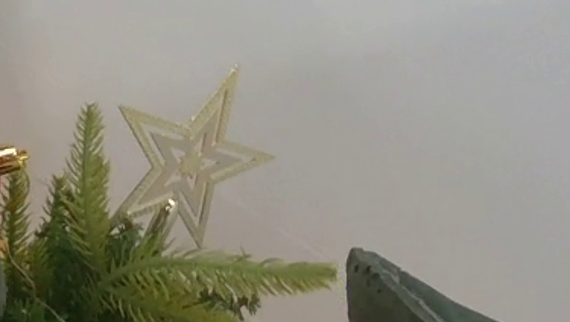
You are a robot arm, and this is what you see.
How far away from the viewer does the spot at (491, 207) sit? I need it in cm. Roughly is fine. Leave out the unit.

64

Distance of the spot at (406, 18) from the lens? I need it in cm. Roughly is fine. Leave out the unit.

61

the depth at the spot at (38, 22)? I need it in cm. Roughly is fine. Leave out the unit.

71

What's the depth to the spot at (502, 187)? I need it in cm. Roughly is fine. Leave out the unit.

64

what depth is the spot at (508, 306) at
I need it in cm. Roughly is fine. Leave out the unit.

67

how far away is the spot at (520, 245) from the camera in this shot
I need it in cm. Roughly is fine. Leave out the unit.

65

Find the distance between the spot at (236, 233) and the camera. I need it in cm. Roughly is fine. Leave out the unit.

72

